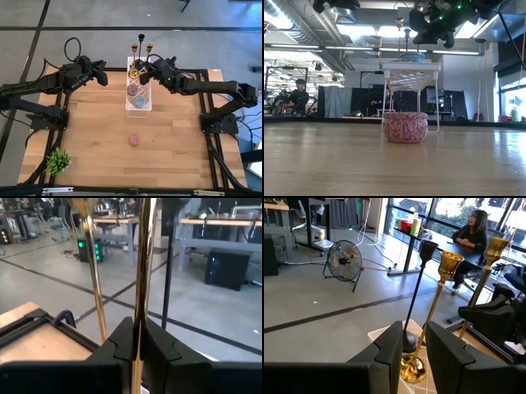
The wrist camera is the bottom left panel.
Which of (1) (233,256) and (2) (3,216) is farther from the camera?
(2) (3,216)

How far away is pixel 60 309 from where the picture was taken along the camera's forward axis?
2.16 meters

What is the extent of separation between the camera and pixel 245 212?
229.9 centimetres

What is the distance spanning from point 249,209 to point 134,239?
1867 mm

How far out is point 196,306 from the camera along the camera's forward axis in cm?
208.7

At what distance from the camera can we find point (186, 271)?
9.861ft

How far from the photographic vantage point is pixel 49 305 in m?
2.26

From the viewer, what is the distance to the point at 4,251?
15.568 ft

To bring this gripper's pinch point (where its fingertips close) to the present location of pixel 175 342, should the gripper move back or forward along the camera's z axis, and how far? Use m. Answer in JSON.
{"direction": "back", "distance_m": 0.036}

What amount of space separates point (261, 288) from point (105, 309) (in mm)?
2035

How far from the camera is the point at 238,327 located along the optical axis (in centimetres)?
175.8

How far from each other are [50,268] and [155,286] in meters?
2.21

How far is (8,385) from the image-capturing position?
3.4cm

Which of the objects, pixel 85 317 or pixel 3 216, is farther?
pixel 3 216

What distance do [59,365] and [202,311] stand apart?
2.15 meters

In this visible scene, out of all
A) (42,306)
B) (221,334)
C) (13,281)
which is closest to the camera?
(221,334)

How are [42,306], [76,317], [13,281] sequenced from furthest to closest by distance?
1. [13,281]
2. [42,306]
3. [76,317]

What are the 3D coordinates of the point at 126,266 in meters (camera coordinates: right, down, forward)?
(-0.085, -0.580, 3.452)

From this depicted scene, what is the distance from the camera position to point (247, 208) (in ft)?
7.44

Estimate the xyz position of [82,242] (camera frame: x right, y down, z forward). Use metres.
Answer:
(-0.994, -1.080, 3.533)

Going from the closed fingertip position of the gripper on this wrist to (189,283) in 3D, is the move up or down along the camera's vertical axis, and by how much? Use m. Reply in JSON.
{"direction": "up", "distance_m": 0.197}

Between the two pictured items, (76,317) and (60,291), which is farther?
(60,291)

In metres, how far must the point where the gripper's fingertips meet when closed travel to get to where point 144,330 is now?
0.02

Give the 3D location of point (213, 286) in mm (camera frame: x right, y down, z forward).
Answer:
(1132, -124, 2484)

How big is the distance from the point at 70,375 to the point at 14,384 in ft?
0.04

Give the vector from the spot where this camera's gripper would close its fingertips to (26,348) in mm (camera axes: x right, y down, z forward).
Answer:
(-300, 130, 374)

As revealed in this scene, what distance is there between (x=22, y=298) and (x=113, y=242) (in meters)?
2.17
